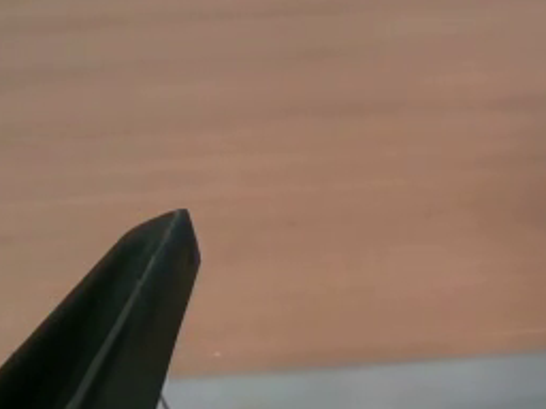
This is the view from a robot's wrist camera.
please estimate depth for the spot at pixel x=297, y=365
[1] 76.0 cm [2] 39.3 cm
[2] 39.3 cm
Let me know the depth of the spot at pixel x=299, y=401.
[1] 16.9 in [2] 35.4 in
[1] 16.9 in
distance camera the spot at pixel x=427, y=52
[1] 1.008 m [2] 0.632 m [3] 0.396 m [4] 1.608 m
[2] 0.632 m
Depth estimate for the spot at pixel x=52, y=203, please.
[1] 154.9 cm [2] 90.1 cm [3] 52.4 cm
[3] 52.4 cm
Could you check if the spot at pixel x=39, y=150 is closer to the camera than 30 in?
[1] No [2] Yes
[2] Yes
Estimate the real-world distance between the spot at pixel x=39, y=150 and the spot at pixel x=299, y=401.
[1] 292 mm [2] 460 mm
[1] 292 mm
